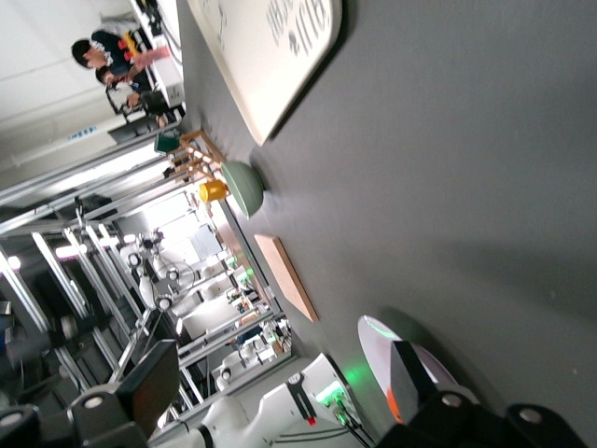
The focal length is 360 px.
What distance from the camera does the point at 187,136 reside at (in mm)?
1304

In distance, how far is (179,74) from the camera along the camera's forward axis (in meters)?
1.19

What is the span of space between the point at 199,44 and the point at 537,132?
0.69 m

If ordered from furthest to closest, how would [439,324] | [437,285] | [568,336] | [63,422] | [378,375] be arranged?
[378,375] > [439,324] > [437,285] > [568,336] > [63,422]

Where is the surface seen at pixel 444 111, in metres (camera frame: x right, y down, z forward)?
(0.082, -0.066, 0.207)

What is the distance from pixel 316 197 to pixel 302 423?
881 mm

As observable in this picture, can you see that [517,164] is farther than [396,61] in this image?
No

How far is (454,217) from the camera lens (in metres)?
0.24

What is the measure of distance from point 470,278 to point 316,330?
0.84 m

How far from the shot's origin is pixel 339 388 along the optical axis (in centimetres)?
100.2

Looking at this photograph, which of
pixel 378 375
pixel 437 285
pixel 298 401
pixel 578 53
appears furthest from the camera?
pixel 298 401

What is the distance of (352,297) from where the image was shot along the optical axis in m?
0.56

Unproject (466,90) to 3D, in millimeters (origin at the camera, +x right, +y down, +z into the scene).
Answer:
(86, -70, 186)

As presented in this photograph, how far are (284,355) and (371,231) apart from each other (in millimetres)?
1454

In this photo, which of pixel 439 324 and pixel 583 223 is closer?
pixel 583 223

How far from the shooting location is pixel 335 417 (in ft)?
3.33

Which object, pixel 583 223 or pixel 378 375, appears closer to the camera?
pixel 583 223

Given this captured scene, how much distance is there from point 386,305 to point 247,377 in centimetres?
139.9

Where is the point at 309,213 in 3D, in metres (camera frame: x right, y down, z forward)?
(0.011, -0.019, 0.553)

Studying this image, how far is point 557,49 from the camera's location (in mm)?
140

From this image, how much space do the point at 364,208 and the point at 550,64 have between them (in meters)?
0.23

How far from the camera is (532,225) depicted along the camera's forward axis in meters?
0.19

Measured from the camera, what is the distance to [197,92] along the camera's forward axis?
978 millimetres
